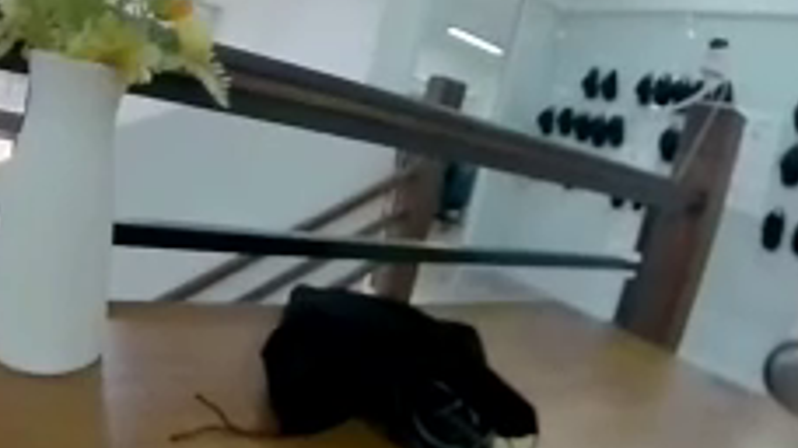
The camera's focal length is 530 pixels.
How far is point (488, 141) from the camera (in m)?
0.943
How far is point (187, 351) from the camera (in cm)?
49.4
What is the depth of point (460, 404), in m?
0.435
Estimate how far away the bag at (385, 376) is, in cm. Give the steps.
Actual span ≈ 24.1 cm
Endpoints: (262, 351), (533, 406)
Span in the image = sqrt((533 - 262)^2 + (406 - 351)^2) = 277 px
Depth = focal length * actual span / span in the image = 530 * 24.1 / 277 = 46.1 cm
